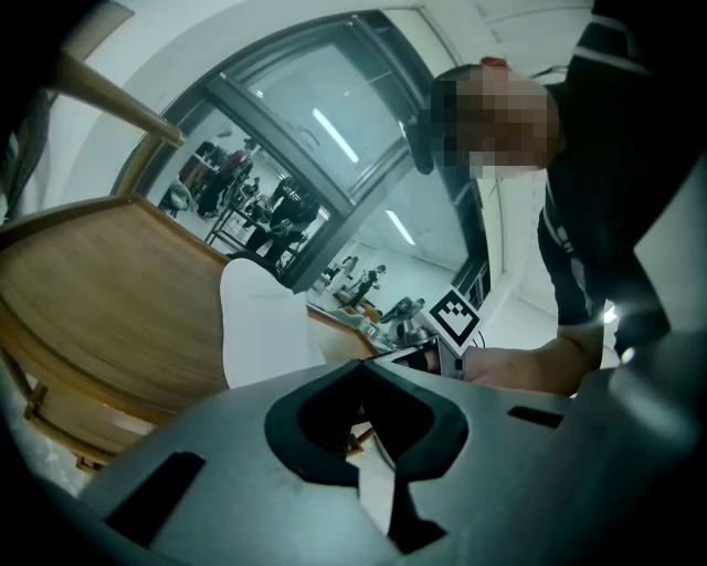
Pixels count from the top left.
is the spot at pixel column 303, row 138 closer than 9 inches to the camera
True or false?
false
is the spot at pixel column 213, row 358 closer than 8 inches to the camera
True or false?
true
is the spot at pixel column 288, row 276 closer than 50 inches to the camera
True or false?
true
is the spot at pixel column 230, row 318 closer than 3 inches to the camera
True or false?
false
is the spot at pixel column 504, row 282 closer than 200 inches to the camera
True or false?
true
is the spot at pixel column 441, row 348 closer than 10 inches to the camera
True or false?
true
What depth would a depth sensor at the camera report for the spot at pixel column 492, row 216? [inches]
Around 55.9 inches.
